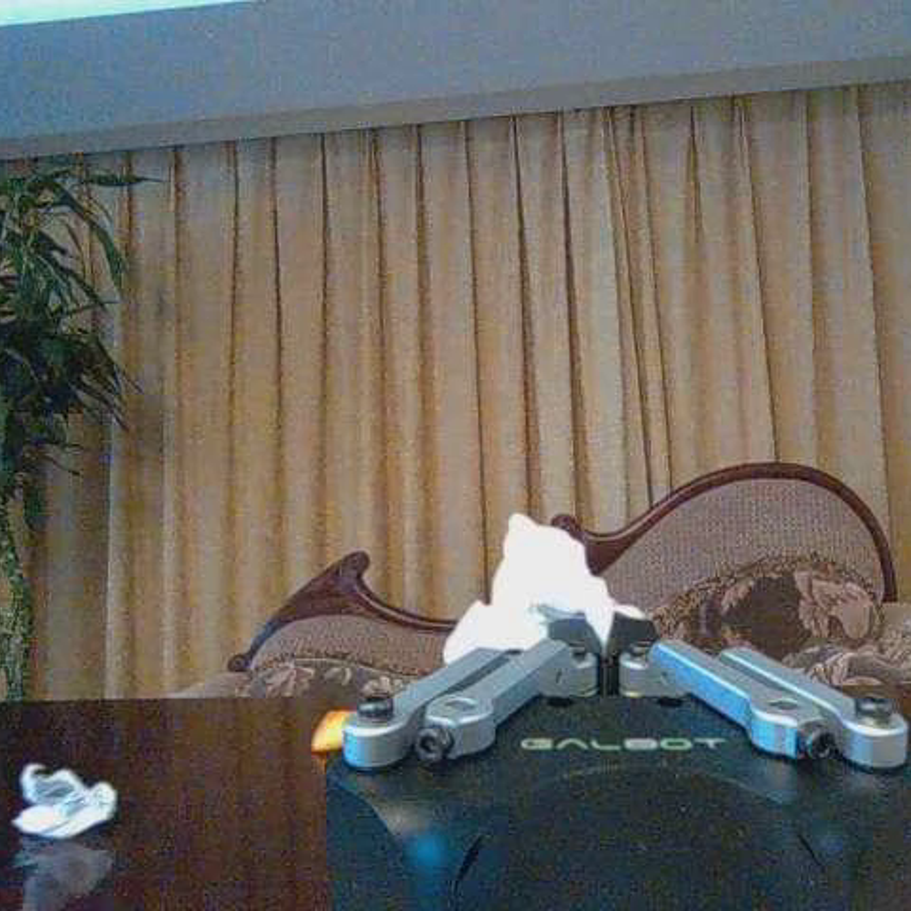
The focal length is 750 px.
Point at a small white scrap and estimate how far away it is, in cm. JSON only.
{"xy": [65, 807], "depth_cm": 43.4}
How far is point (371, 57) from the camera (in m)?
2.115
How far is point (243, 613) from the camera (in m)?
2.560
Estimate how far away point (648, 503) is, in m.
2.453
